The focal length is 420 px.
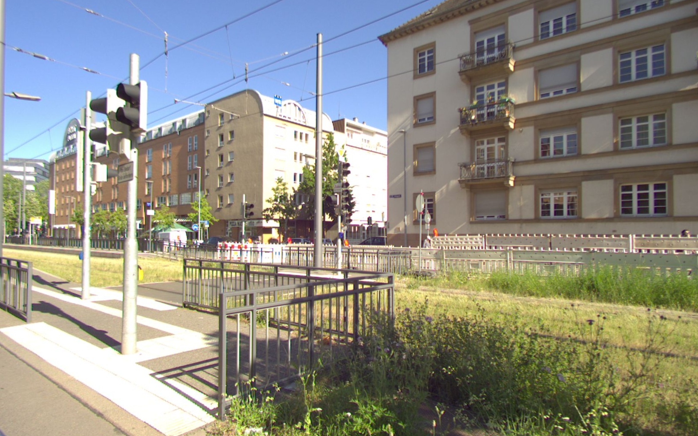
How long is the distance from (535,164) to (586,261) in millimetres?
12761

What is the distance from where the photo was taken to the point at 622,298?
9.85 m

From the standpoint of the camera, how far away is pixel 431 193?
1082 inches

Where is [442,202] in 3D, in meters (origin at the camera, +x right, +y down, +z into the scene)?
(5.80, -0.93, 26.88)

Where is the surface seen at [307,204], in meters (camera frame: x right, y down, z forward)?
(-5.46, -1.67, 54.92)

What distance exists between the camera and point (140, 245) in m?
28.2

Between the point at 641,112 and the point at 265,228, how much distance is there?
1605 inches

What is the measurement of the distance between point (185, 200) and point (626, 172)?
59180 mm

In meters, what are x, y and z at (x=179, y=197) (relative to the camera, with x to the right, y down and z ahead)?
(-26.29, -3.05, 64.73)

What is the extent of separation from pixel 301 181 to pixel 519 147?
35729 mm

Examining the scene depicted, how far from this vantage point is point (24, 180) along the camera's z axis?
160 ft

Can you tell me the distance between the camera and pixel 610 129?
70.3ft

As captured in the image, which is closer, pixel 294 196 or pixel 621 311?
pixel 621 311

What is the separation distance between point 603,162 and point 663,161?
2333 millimetres

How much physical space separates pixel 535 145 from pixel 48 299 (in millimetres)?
22845

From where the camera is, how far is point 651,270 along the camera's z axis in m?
10.9

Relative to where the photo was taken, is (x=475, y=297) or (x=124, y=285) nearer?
(x=475, y=297)

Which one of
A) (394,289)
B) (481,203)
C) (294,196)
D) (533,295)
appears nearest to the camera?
(533,295)

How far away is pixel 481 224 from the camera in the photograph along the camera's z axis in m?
25.4

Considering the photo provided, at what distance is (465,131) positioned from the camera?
83.9 feet

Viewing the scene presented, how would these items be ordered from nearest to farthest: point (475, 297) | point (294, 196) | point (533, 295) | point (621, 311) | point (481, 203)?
point (621, 311)
point (475, 297)
point (533, 295)
point (481, 203)
point (294, 196)

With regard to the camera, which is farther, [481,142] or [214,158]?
[214,158]

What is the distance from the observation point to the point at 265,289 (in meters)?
11.4
